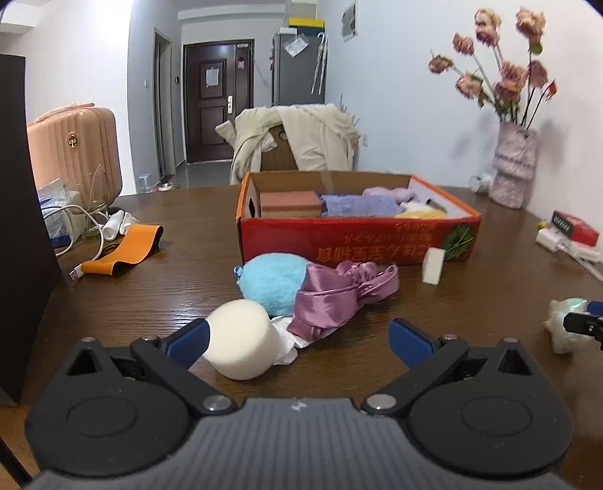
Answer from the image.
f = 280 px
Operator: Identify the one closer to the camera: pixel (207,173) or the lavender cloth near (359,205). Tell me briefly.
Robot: Going with the lavender cloth near (359,205).
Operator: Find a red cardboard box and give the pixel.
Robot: (358,241)
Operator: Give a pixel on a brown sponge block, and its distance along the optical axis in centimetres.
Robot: (290,202), 46.0 cm
